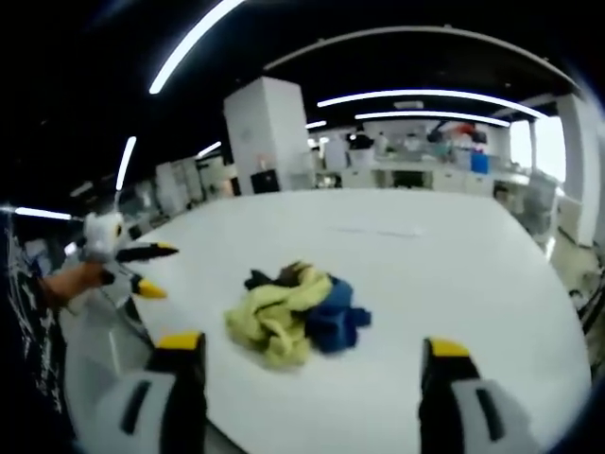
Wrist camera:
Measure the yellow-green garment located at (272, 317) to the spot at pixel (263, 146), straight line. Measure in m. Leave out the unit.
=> 3.040
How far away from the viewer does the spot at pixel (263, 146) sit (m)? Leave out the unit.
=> 2.734
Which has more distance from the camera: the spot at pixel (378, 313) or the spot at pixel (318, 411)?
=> spot at pixel (378, 313)
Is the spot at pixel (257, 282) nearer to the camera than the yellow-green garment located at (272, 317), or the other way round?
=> yellow-green garment located at (272, 317)
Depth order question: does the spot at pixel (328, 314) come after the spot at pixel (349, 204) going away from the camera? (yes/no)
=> No
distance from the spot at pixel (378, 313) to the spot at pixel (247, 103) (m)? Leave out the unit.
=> 3.466
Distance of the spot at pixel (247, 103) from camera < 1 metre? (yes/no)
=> No
